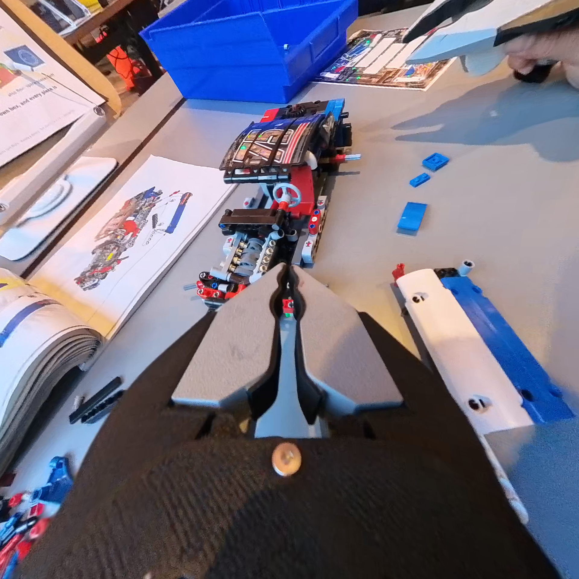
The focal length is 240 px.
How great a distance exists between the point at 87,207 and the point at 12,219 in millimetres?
102

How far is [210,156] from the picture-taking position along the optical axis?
0.355 meters

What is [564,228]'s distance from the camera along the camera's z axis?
0.572 ft

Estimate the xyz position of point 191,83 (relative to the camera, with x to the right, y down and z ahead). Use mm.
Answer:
(-179, -375, 442)

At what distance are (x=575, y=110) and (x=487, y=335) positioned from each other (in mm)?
255

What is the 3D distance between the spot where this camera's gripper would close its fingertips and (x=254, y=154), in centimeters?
10.9

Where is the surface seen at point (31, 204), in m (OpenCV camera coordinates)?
(-0.318, -0.105, 0.299)

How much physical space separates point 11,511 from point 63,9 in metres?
2.234

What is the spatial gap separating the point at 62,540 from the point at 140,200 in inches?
14.97

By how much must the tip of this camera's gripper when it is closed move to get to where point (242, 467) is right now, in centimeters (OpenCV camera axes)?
(-0.9, 5.1, -10.4)

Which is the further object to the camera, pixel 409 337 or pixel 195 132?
pixel 195 132

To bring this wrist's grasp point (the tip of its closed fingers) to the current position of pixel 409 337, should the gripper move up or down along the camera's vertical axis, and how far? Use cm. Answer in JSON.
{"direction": "down", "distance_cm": 4.8}

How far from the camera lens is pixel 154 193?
341mm

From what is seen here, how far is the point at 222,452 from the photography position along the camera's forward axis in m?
0.051

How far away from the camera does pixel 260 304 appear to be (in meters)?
0.099

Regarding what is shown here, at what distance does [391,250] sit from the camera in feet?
0.668

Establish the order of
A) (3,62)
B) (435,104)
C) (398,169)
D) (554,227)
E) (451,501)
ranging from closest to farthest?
(451,501)
(554,227)
(398,169)
(435,104)
(3,62)

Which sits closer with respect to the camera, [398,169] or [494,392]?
[494,392]

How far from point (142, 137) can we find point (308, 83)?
1.028 feet

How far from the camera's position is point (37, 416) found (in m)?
0.213

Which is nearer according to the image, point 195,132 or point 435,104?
point 435,104

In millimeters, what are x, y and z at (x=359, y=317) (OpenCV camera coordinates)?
(27, 11, 94)

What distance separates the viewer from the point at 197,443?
5.2cm

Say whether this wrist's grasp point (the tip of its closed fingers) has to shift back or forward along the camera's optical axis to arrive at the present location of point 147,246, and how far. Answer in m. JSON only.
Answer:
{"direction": "forward", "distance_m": 0.132}

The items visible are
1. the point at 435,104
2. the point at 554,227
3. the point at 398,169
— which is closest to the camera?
the point at 554,227

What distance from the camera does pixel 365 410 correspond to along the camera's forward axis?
6.3 centimetres

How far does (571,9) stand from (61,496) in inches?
18.70
